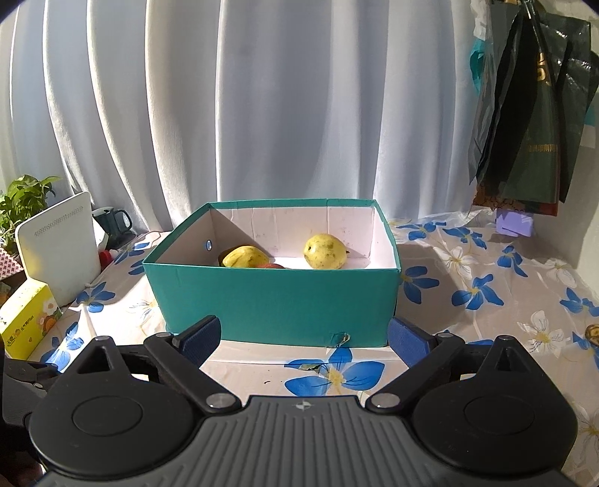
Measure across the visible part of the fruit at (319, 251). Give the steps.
Actual size ~ 6.6 cm
Endpoints: (303, 251), (346, 251)
Apparent size = 346 - 303 = 43 px
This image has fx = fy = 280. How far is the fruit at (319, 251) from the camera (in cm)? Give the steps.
Depth = focal length * actual size / apparent size = 280 * 6.6 / 43 = 43.0 cm
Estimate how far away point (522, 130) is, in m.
0.295
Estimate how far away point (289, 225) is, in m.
0.468
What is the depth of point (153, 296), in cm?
40.7
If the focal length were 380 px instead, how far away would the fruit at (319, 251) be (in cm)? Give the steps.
Depth = focal length * actual size / apparent size = 380 * 6.6 / 43 = 58.3 cm
